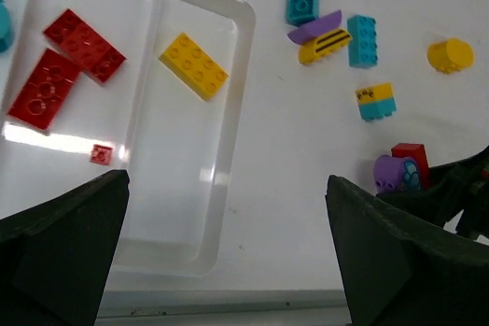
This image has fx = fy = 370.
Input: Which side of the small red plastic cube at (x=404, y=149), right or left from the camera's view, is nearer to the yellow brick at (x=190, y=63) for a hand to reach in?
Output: left
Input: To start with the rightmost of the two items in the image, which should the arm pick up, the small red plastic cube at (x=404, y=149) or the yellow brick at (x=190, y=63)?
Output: the small red plastic cube
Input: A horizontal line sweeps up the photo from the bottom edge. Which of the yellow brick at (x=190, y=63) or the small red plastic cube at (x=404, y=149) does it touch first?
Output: the small red plastic cube
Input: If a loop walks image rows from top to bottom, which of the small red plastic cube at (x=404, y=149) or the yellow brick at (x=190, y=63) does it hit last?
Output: the small red plastic cube
